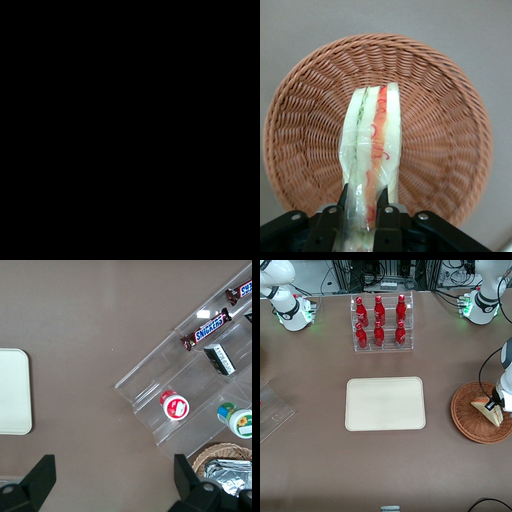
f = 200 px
| sensor-to-basket at <444, 136> distance (centimetres) | 30 |
| distance camera to the sandwich at <371, 142> (centimetres) | 16 |
| closer to camera (the spot at pixel <372, 187> vs the spot at pixel <314, 58>) | spot at pixel <372, 187> |
| closer to viewer the spot at pixel <364, 41> vs the spot at pixel <497, 120> | spot at pixel <364, 41> |
| camera range to the spot at pixel <328, 120> (centimetres) | 30 |
| the spot at pixel <365, 97> distance from lens (centimetres) | 18 |
| the spot at pixel <281, 64> z-depth (centimetres) | 30 |
